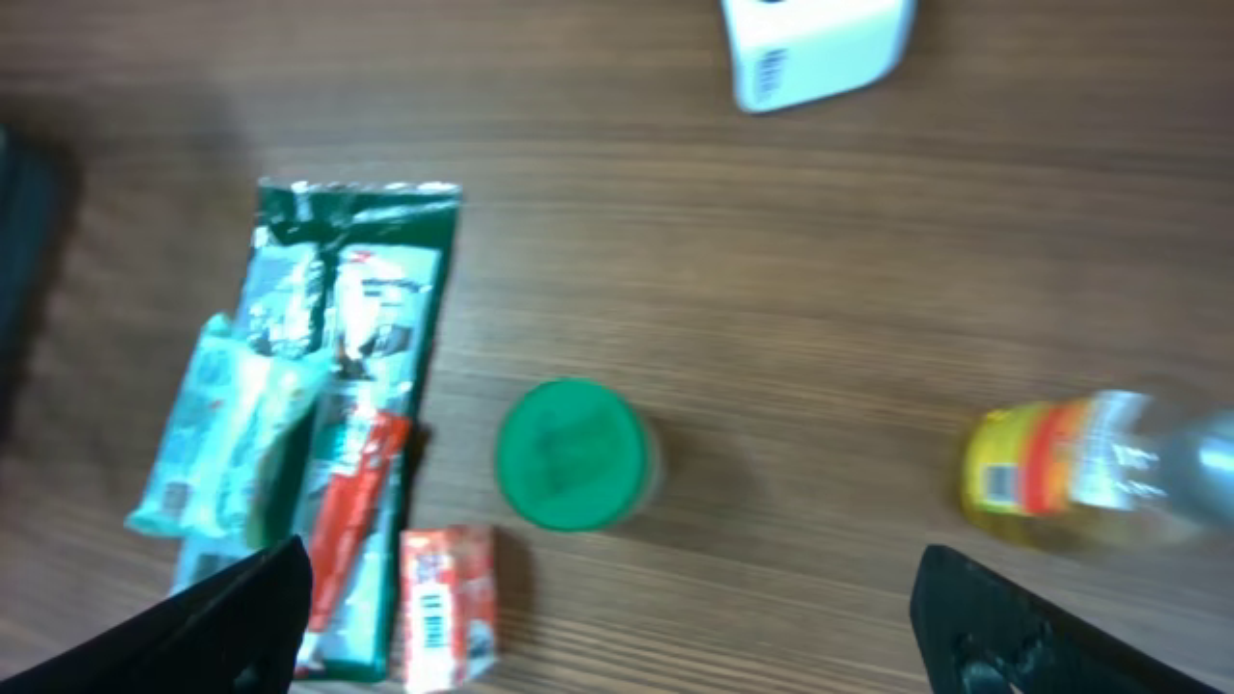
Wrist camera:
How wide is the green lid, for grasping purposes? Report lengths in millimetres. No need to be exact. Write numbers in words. Sixty-six millimetres
